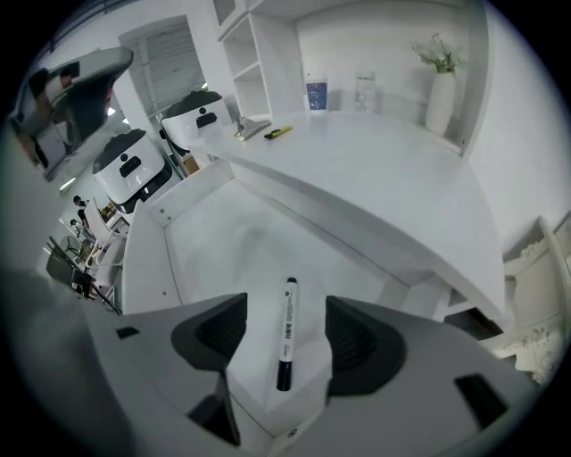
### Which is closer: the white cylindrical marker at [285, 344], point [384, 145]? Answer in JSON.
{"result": "white cylindrical marker at [285, 344]"}

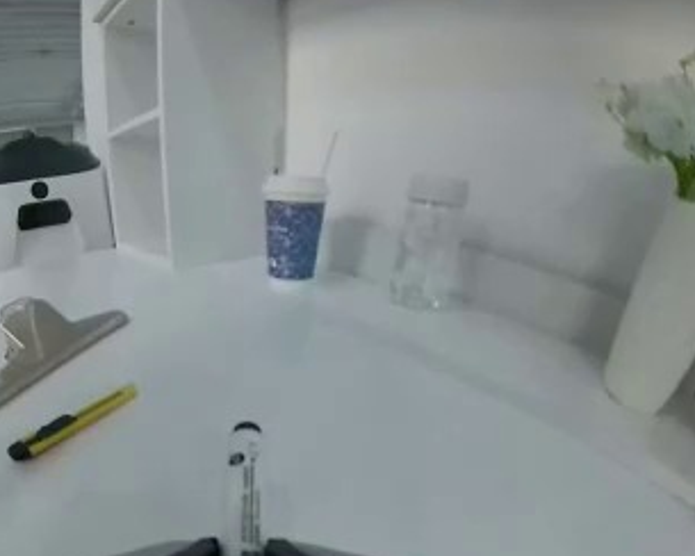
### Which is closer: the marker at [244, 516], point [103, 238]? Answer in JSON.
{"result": "marker at [244, 516]"}

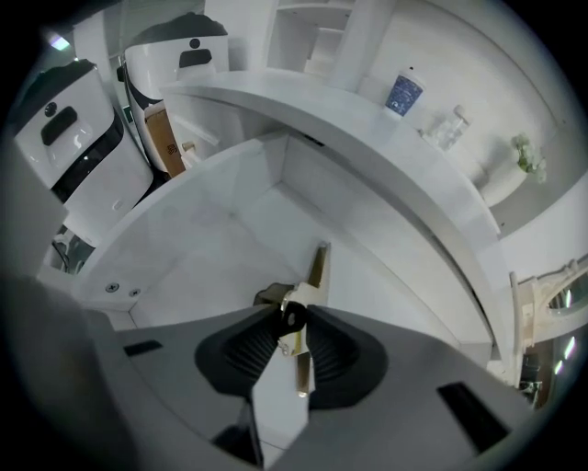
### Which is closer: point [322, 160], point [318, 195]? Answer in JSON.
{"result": "point [322, 160]"}

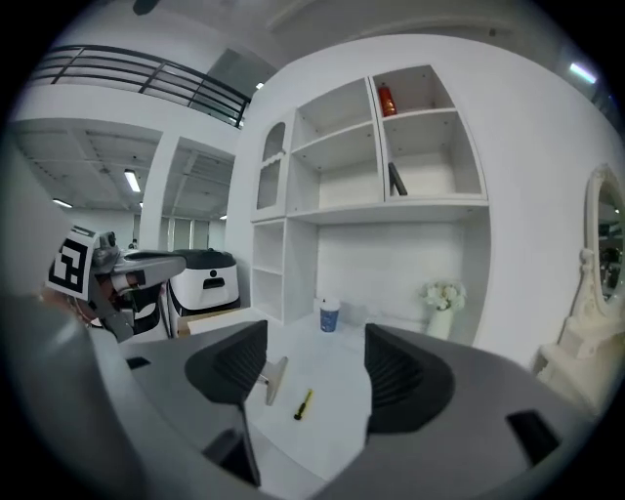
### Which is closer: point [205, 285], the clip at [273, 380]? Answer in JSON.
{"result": "clip at [273, 380]"}

